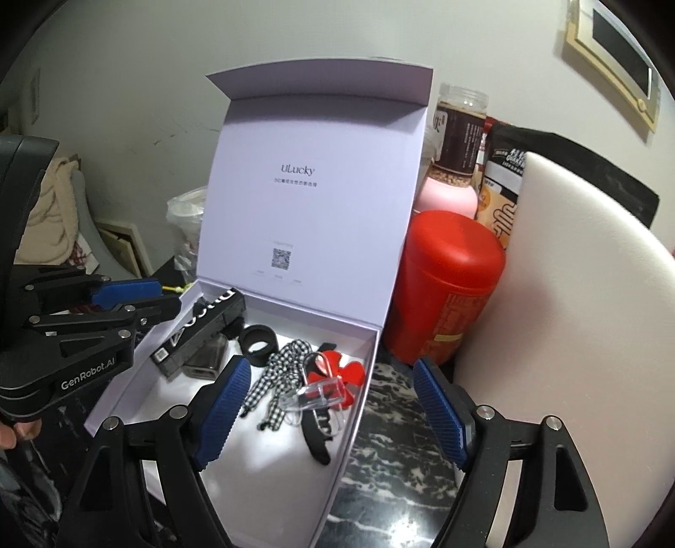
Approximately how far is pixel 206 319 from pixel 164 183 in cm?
52.0

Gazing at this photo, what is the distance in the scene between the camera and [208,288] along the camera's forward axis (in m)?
0.29

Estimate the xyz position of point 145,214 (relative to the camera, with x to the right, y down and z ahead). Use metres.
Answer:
(-0.573, -0.223, 0.624)

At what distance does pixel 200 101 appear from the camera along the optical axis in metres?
0.37

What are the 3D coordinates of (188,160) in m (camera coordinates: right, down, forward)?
(-0.323, -0.284, 0.467)

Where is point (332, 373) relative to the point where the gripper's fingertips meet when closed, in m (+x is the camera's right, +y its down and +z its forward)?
(-0.002, 0.040, 0.093)

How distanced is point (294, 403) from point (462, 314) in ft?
0.56

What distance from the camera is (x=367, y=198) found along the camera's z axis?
22.2 cm

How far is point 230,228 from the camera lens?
0.855 feet

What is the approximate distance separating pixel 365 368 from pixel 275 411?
99 mm

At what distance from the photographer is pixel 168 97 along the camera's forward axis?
0.37 meters

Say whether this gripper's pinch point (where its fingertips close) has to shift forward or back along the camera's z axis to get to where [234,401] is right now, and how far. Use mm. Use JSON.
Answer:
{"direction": "back", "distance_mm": 40}

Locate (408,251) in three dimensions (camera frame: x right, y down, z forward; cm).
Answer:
(6.5, -3.2, 21.9)

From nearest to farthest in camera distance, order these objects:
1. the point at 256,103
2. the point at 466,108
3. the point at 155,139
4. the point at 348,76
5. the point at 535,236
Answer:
1. the point at 535,236
2. the point at 348,76
3. the point at 466,108
4. the point at 256,103
5. the point at 155,139

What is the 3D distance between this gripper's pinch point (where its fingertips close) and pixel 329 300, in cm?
12.3

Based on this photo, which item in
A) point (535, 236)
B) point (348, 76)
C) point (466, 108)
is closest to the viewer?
point (535, 236)

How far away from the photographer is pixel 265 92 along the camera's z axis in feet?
0.71

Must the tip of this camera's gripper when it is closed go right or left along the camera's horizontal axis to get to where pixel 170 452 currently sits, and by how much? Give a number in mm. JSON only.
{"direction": "left", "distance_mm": 46}

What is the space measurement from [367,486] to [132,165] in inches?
34.32

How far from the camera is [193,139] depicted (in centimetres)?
43.0

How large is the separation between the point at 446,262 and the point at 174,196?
0.64m

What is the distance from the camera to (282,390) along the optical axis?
22.9cm

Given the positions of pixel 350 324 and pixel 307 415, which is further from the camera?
pixel 350 324

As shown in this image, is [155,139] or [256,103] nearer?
[256,103]

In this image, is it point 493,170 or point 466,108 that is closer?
point 466,108

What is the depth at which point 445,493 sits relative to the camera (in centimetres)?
16.9

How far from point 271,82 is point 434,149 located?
181 millimetres
